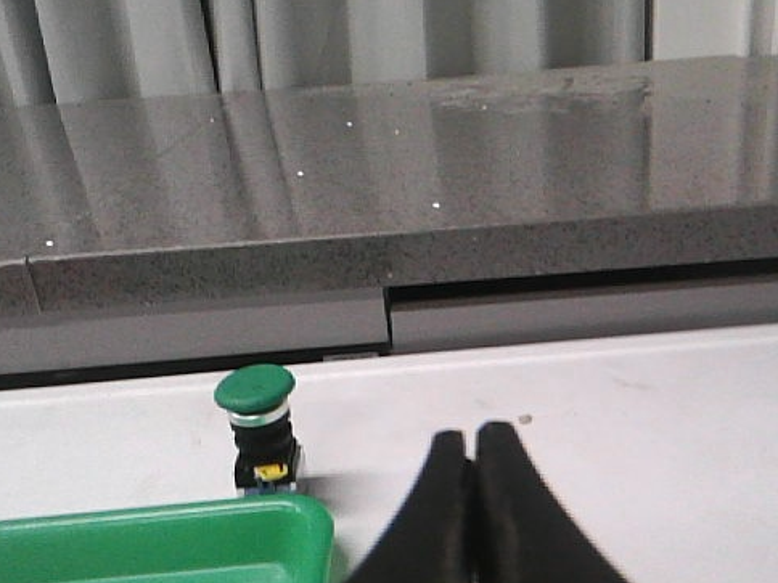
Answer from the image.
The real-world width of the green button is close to 1.5 inches.
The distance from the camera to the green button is 15.3 inches.
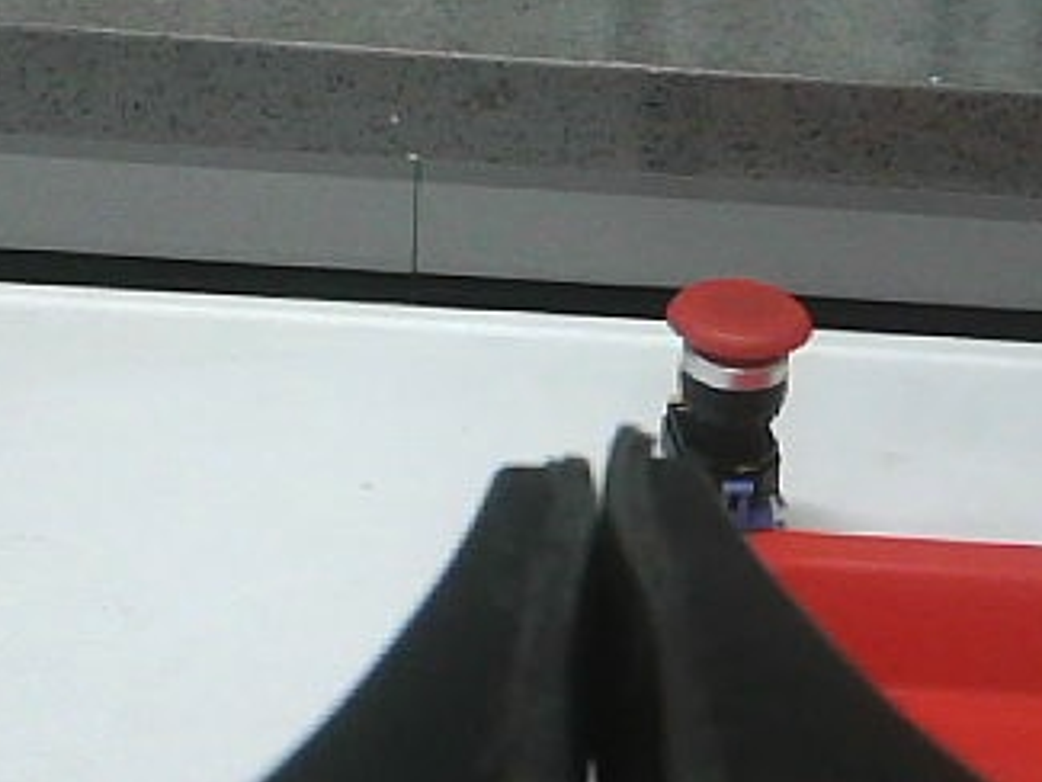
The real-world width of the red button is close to 1.4 inches.
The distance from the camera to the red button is 16.1 inches.
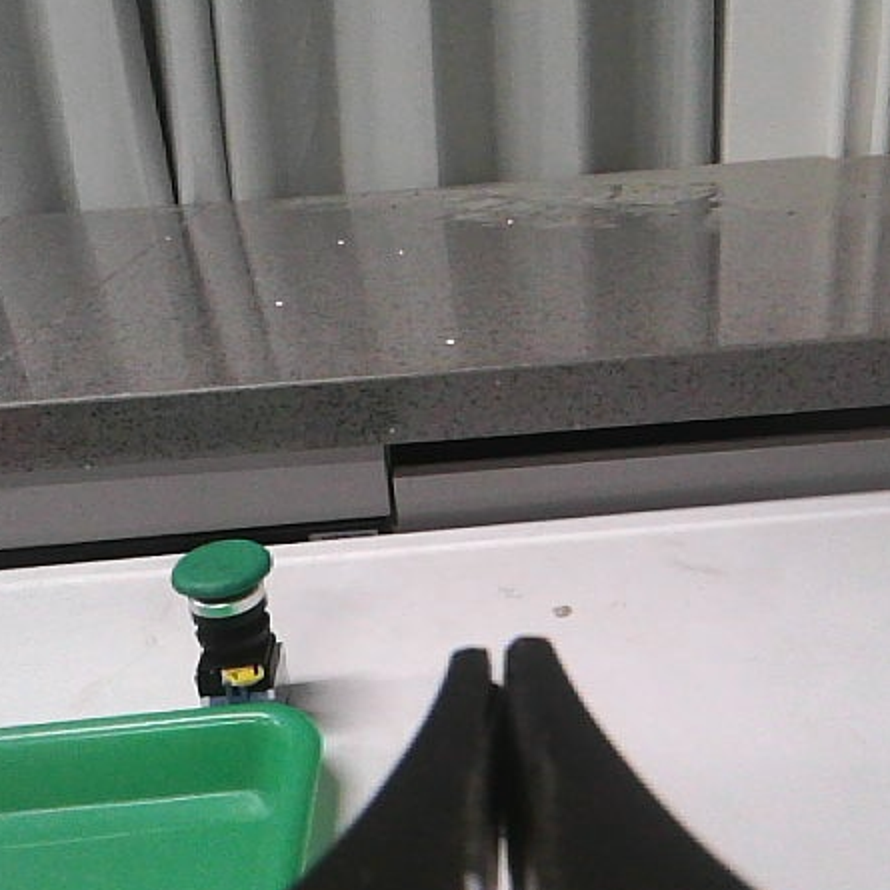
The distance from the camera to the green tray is 14.5 inches.
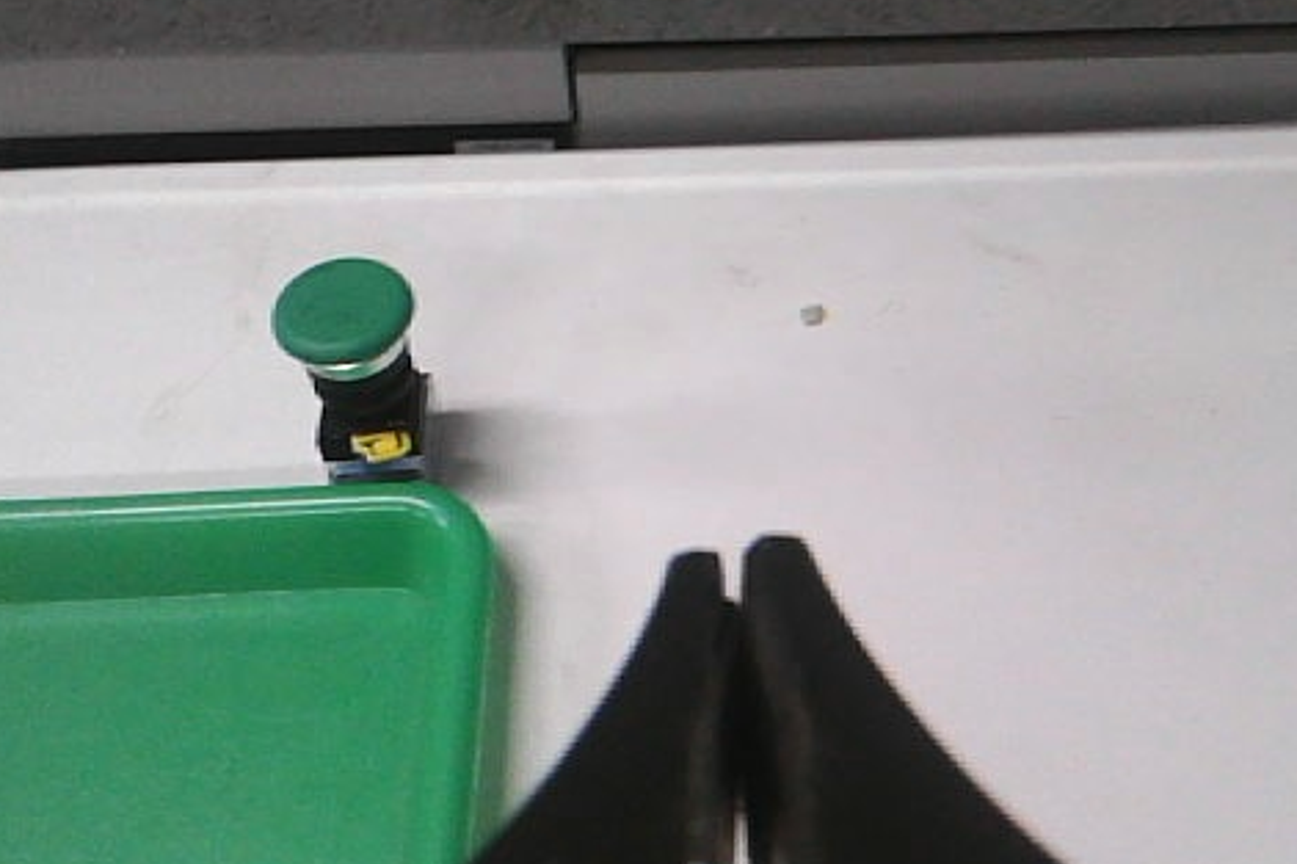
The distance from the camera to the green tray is 14.6 inches.
